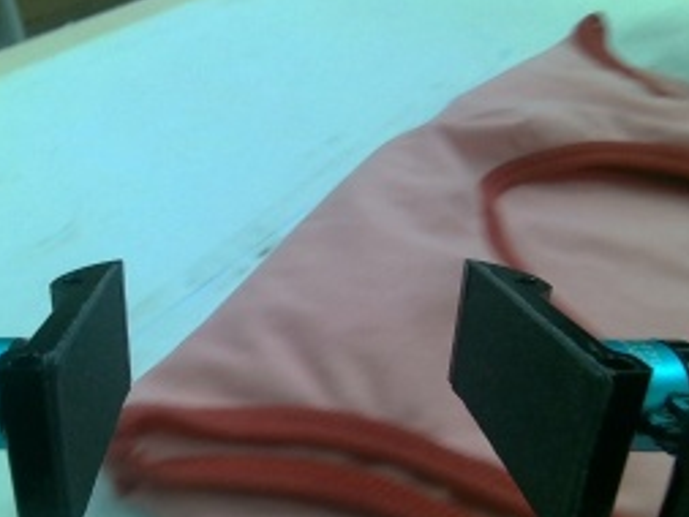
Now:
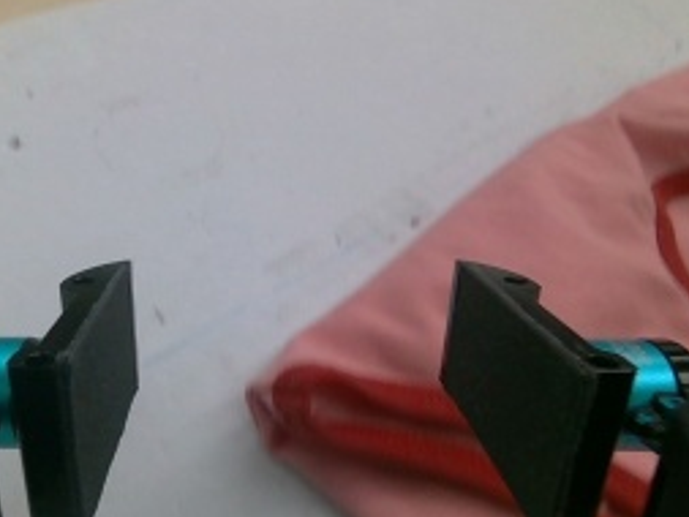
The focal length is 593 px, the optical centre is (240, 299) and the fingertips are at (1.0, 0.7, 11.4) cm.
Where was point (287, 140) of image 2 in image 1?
[140, 195]
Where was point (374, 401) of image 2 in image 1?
[206, 430]
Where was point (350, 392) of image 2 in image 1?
[181, 426]
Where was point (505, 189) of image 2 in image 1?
[335, 206]
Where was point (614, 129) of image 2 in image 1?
[434, 136]
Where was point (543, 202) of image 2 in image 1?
[371, 213]
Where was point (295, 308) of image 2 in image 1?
[145, 353]
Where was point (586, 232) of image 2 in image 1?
[410, 233]
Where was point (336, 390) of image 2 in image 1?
[167, 426]
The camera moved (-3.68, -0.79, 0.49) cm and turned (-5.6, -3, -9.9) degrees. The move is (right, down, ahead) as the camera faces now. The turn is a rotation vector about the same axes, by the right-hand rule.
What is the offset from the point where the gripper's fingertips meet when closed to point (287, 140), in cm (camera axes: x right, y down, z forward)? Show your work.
Same point in image 1: (140, 195)
Lens distortion: small
Corrected for the turn = (140, 195) rotated by (5.6, 3, 9.9) degrees = (194, 122)
Disparity in x = 194 - 287 = -93 px
Pixels from centre = 194 - 240 = -46 px
Depth = (focal length * move right - pixels from centre * move ahead) / disparity = (593 * (-3.68) - (-46) * 0.49) / (-93) = (-2182.24 - (-22.54)) / (-93) = -2159.7 / (-93) = 23.2 cm
Right of the camera = (x - centre x) * depth / focal length = (287 - 240) * 23.2 / 593 = 1.8 cm
Down from the camera = (y - centre y) * depth / focal length = (140 - 299) * 23.2 / 593 = -6.2 cm
Offset = (right, down, depth) - fingertips = (1.8, -6.2, 23.2) - (1.0, 0.7, 11.4) = (0.8, -6.9, 11.8) cm
Between the fingers? no
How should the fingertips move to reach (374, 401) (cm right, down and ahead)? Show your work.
Same point in image 1: (206, 430)
Lens distortion: small
Corrected for the turn = (206, 430) rotated by (5.6, 3, 9.9) degrees = (221, 365)
Disparity in x = 221 - 374 = -153 px
Pixels from centre = 221 - 240 = -19 px
Depth = (focal length * move right - pixels from centre * move ahead) / disparity = (593 * (-3.68) - (-19) * 0.49) / (-153) = (-2182.24 - (-9.31)) / (-153) = -2172.93 / (-153) = 14.2 cm
Right of the camera = (x - centre x) * depth / focal length = (374 - 240) * 14.2 / 593 = 3.2 cm
Down from the camera = (y - centre y) * depth / focal length = (401 - 299) * 14.2 / 593 = 2.4 cm
Offset = (right, down, depth) - fingertips = (3.2, 2.4, 14.2) - (1.0, 0.7, 11.4) = (2.2, 1.7, 2.8) cm
Between the fingers? no
